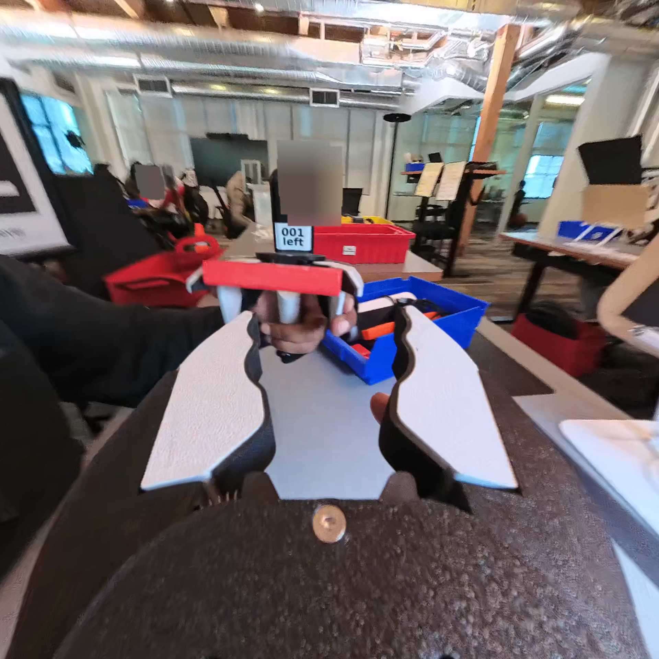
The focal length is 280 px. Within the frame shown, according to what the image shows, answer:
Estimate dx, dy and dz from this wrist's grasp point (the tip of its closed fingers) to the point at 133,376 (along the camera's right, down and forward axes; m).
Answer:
(-0.277, 0.075, 0.247)

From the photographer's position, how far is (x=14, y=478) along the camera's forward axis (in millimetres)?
271

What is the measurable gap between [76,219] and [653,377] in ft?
9.903

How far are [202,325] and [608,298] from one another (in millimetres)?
547

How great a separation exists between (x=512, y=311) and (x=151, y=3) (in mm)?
6133

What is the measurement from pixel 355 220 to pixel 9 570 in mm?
1239

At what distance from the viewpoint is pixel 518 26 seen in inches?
128.34

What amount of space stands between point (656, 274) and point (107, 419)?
78.6 cm

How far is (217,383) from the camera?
8.5cm

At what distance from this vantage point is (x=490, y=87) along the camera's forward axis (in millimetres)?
3572

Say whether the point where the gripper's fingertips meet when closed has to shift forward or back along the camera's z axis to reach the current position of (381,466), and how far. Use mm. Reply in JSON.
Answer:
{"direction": "forward", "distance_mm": 188}

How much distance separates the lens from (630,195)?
4.731 feet

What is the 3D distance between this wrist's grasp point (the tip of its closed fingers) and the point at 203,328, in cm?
30.3

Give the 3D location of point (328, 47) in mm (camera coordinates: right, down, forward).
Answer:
(-8, -4465, 4383)

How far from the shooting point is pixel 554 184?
413.7 cm

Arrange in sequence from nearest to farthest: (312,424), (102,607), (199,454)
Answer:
(102,607), (199,454), (312,424)

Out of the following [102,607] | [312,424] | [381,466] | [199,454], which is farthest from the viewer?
[312,424]

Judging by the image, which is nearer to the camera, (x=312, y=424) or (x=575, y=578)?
(x=575, y=578)

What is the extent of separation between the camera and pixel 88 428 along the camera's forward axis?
0.450 metres

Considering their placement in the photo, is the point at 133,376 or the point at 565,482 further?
the point at 133,376

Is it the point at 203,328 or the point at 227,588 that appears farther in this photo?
the point at 203,328

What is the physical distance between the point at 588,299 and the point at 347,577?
2.457 metres

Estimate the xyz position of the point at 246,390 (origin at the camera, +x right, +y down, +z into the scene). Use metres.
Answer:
(-0.025, 0.018, 0.082)

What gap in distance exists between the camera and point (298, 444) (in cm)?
35.7

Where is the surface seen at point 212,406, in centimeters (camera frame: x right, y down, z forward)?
(-3.3, 2.1, 7.7)

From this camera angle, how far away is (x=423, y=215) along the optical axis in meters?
3.736

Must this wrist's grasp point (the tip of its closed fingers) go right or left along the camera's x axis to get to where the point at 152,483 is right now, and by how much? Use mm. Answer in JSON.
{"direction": "left", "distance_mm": 37}
